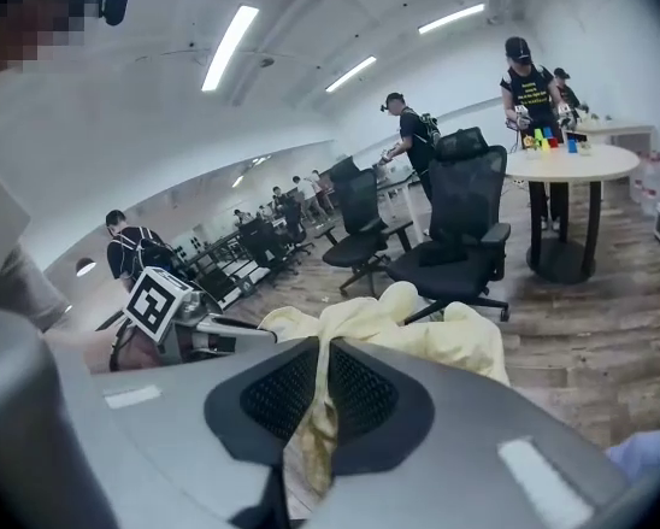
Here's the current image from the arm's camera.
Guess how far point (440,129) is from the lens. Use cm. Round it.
It's about 302 cm away.

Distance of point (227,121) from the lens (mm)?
Its depth is about 2433 mm.

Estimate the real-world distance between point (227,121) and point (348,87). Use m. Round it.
approx 3.07 m

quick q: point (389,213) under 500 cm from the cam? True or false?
True

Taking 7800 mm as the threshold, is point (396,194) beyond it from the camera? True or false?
False

